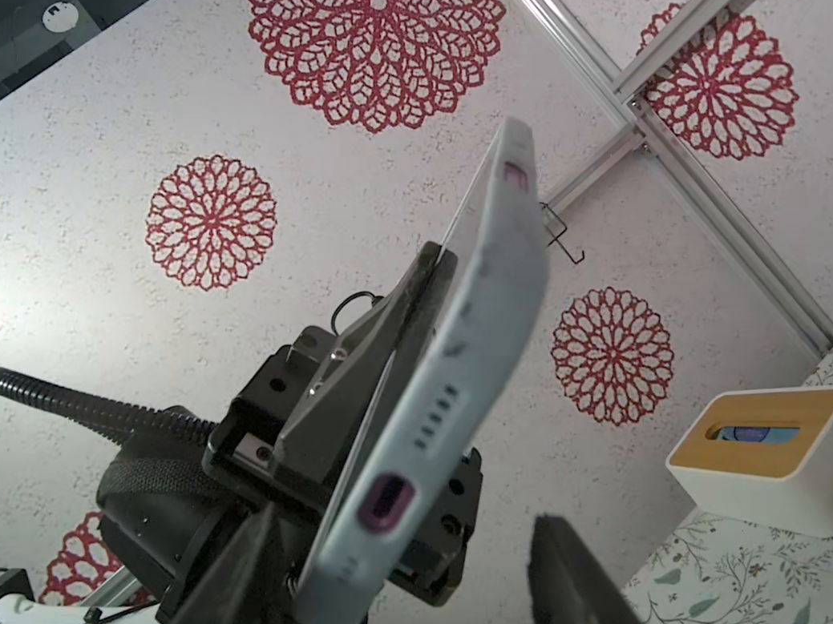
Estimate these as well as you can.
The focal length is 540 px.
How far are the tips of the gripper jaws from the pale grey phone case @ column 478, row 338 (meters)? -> 0.050
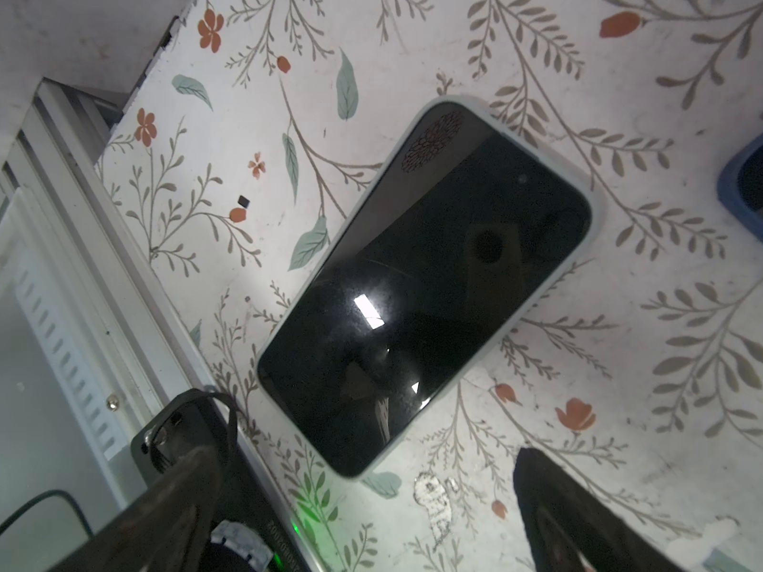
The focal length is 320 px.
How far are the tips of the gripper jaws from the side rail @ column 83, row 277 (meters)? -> 0.231
